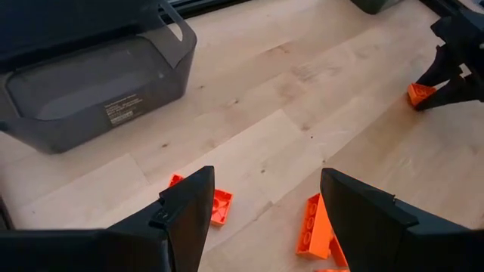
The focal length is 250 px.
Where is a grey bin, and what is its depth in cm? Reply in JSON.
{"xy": [72, 95], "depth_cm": 29.0}
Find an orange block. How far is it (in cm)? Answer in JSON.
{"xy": [420, 91], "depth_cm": 39.4}
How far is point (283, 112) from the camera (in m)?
0.344
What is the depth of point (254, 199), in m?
0.279
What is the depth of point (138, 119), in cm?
29.3
